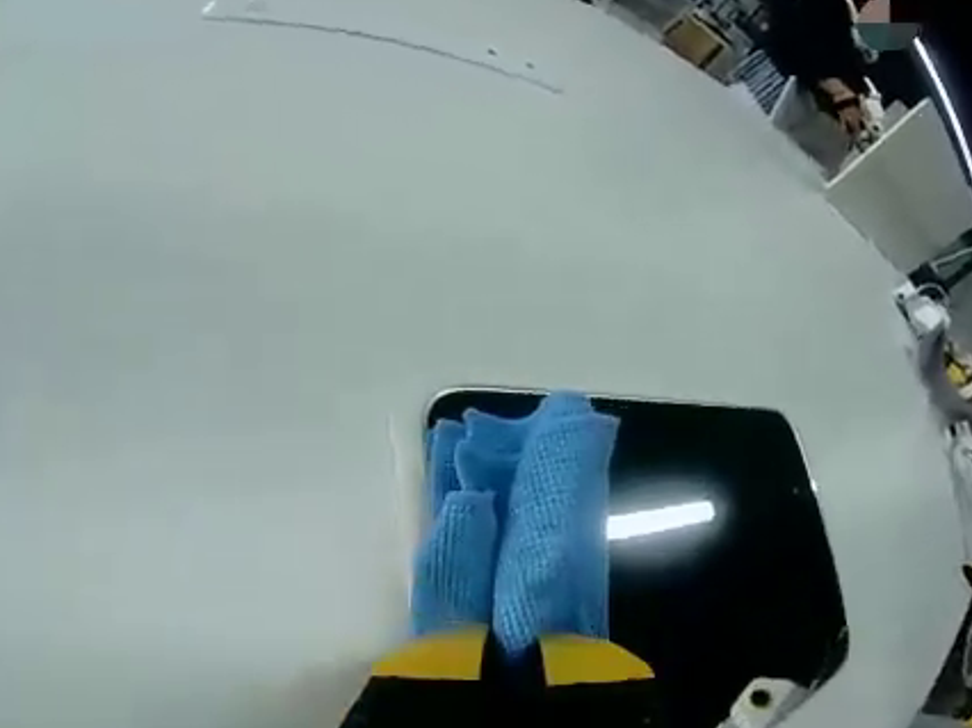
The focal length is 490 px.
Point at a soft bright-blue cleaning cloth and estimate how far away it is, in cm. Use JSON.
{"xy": [514, 551], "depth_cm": 12.2}
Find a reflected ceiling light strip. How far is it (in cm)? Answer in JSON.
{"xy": [655, 521], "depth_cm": 18.6}
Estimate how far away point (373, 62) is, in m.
0.254
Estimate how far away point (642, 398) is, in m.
0.213
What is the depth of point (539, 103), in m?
0.317
